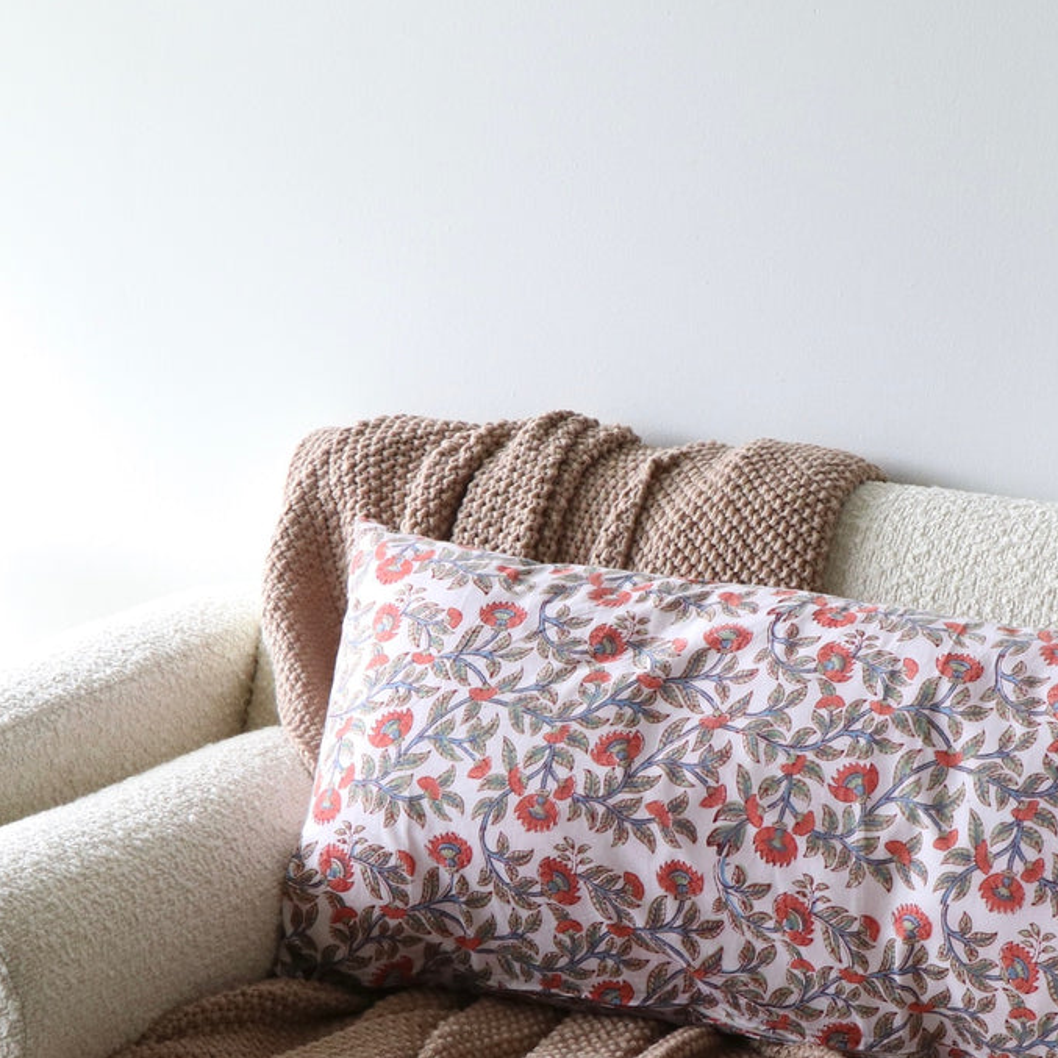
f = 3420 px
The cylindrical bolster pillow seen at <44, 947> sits 220.5 cm from the camera.
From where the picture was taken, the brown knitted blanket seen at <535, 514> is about 255.9 cm away.
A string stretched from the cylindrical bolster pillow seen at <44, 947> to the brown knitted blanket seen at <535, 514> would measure 54.9 cm.
